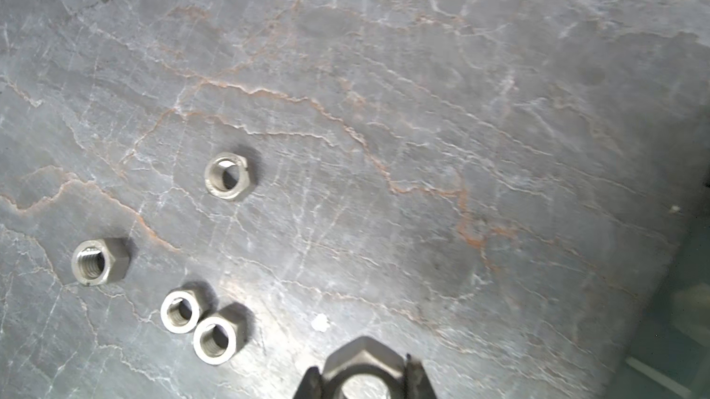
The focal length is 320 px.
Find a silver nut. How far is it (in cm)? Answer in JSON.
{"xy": [227, 174], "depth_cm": 18.4}
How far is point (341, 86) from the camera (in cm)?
18.1
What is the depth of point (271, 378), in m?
0.18
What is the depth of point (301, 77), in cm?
18.3
